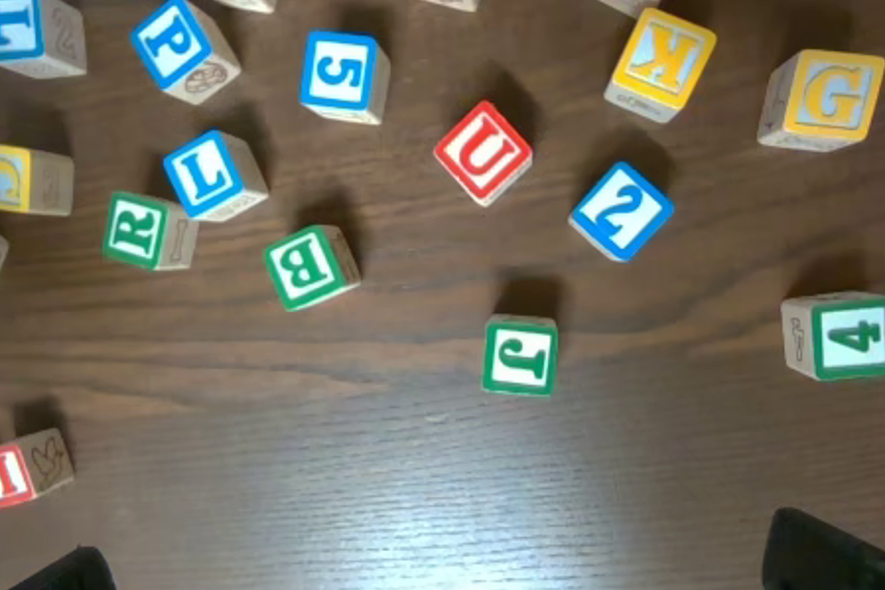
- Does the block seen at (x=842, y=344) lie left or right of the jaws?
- Right.
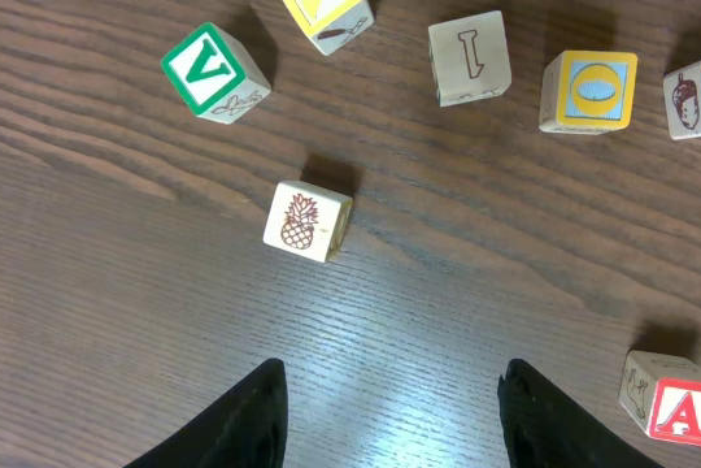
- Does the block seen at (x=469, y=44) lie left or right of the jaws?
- Right.
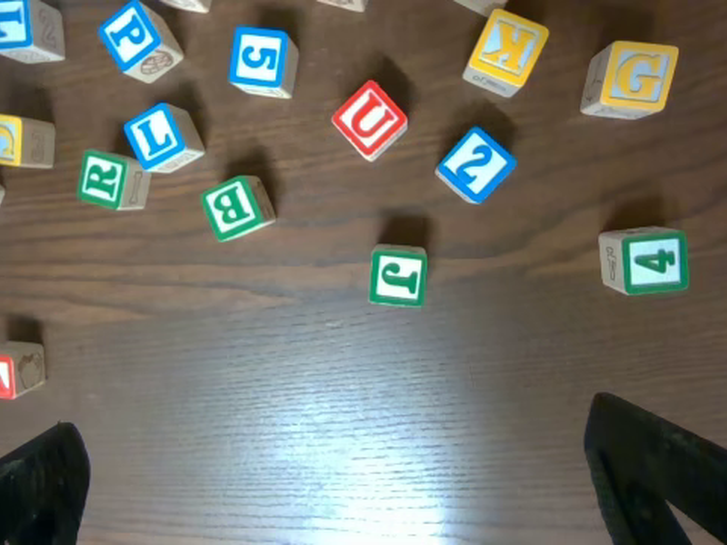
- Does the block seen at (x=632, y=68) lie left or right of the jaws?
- Right.
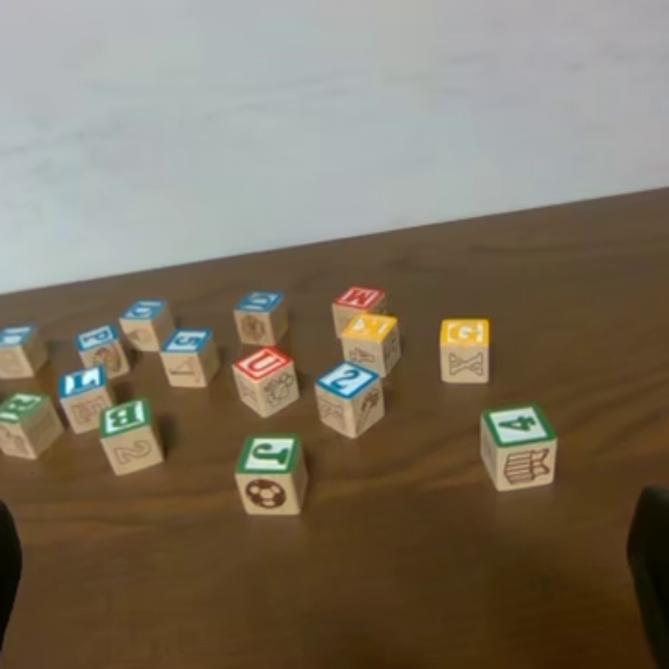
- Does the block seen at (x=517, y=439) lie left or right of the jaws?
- Right.
